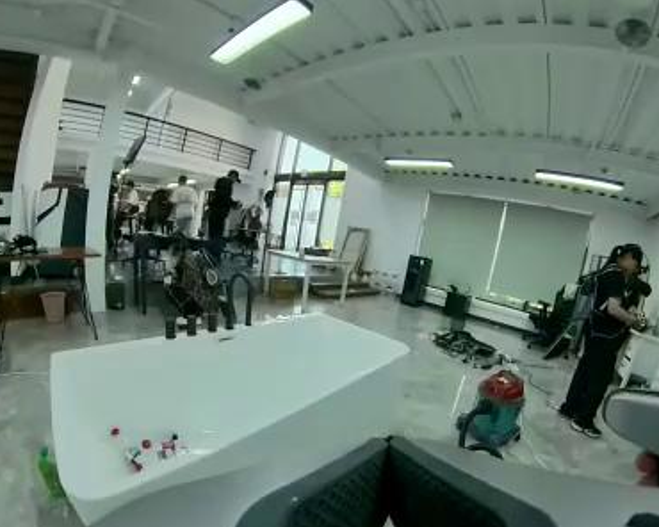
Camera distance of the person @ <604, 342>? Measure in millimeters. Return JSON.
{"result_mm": 1401}
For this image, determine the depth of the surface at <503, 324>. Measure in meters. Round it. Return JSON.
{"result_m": 4.37}
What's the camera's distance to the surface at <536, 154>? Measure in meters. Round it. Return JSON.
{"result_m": 3.01}
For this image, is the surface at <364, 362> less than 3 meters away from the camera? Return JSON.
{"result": true}
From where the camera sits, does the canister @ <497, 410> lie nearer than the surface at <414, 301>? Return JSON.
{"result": true}
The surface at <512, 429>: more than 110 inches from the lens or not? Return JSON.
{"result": false}
